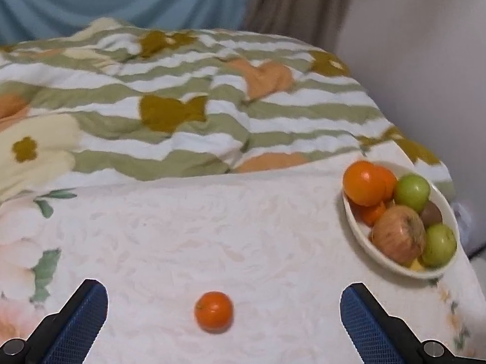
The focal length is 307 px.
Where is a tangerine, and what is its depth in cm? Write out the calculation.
Position in the image: (214, 311)
Endpoints: (193, 312), (234, 312)
Size in the image = 234 − 193 = 41 px
Physical size ≈ 3.7 cm
Depth = focal length × physical size / size in the image = 307 × 3.7 / 41 = 27.7 cm
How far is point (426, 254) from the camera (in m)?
0.326
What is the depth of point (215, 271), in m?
0.323
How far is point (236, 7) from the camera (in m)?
1.338
